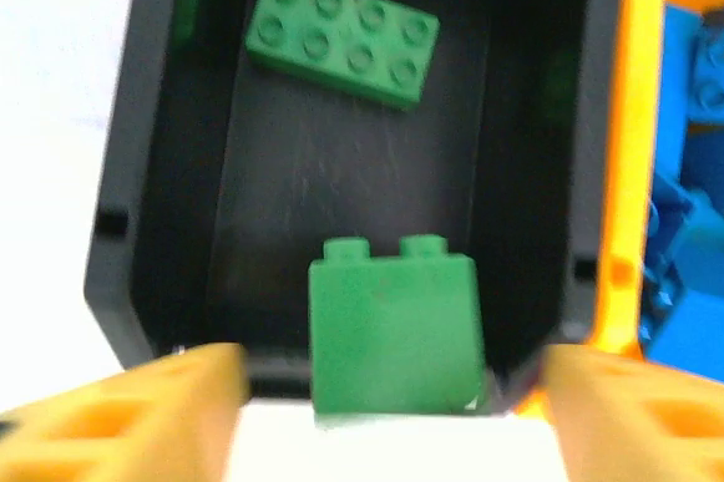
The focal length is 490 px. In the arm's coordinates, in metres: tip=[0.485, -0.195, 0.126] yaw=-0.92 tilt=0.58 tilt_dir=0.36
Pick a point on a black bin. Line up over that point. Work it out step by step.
Black bin: at (151, 199)
Where the gripper would land: (347, 303)
Gap right in the picture ≈ -0.053 m
Gap up in the picture ≈ 0.035 m
Picture right, in the arm's axes = (cos(yaw), sin(yaw)) = (cos(-0.92), sin(-0.92)) = (0.606, -0.796)
Picture up, in the arm's axes = (-sin(yaw), cos(yaw)) = (0.796, 0.606)
Move = gap right × picture right + gap up × picture up = -0.053 × (0.606, -0.796) + 0.035 × (0.796, 0.606) = (-0.004, 0.063) m
Goal = tip + move = (0.485, -0.195) + (-0.004, 0.063) = (0.481, -0.132) m
Distance to move = √((-0.004)² + 0.063²) = 0.063 m
Already lined up (within 0.02 m)? 0.063 ≥ 0.02, so no
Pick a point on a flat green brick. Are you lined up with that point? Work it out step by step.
Flat green brick: at (343, 35)
Where the gripper would land: (347, 303)
Gap right in the picture ≈ -0.004 m
Gap up in the picture ≈ 0.097 m
Picture right, in the arm's axes = (cos(yaw), sin(yaw)) = (cos(-0.92), sin(-0.92)) = (0.606, -0.796)
Picture up, in the arm's axes = (-sin(yaw), cos(yaw)) = (0.796, 0.606)
Move = gap right × picture right + gap up × picture up = -0.004 × (0.606, -0.796) + 0.097 × (0.796, 0.606) = (0.075, 0.062) m
Goal = tip + move = (0.485, -0.195) + (0.075, 0.062) = (0.560, -0.133) m
Distance to move = √(0.075² + 0.062²) = 0.097 m
Lined up (within 0.02 m)? 0.097 ≥ 0.02, so no
